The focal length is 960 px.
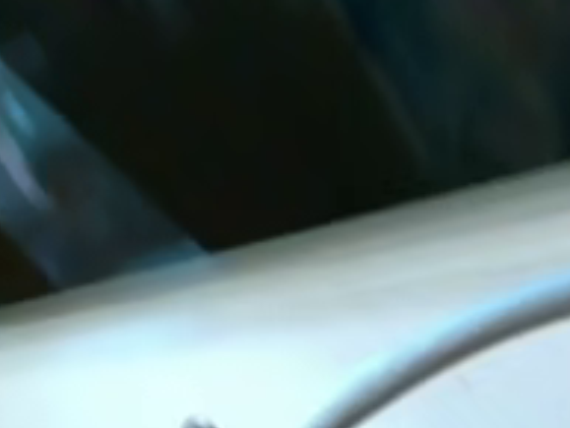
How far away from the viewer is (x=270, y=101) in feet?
2.102

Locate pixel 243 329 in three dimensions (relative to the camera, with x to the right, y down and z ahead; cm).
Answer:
(-2.9, 7.3, 62.2)

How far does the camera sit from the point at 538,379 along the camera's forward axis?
19.43 inches

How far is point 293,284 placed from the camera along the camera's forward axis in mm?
583

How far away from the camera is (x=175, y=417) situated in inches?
29.23

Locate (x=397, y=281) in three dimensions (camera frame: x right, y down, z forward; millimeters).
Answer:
(56, 35, 522)

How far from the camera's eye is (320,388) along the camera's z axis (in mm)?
603

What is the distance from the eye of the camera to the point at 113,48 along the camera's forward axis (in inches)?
27.35

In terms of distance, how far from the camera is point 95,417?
2.728ft

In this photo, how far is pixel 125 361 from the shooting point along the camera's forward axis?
0.745 meters

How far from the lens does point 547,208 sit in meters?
0.462

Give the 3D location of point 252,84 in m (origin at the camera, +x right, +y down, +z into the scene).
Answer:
(-0.024, -0.087, 0.642)

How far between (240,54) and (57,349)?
0.326m

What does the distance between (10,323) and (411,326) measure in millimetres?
504
